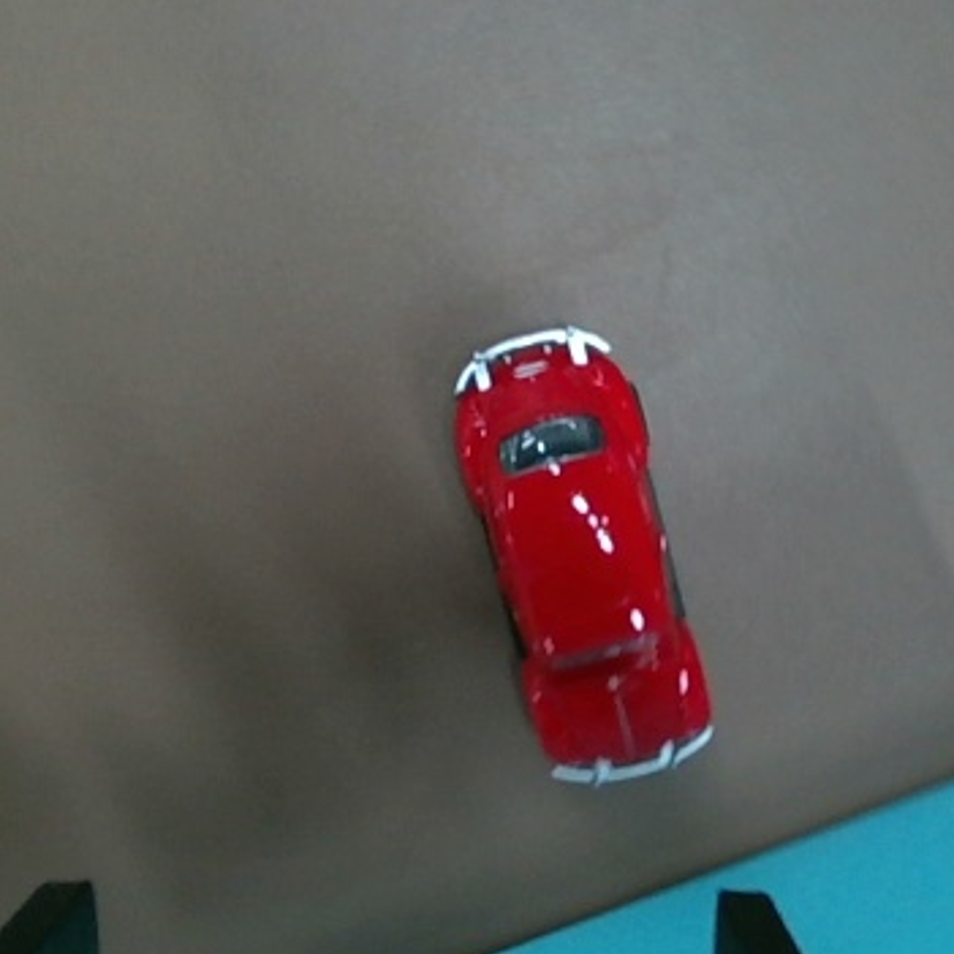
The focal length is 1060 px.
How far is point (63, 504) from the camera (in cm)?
27.9
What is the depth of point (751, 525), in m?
0.274
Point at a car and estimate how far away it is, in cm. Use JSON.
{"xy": [547, 414], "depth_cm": 24.7}
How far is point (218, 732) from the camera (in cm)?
29.1
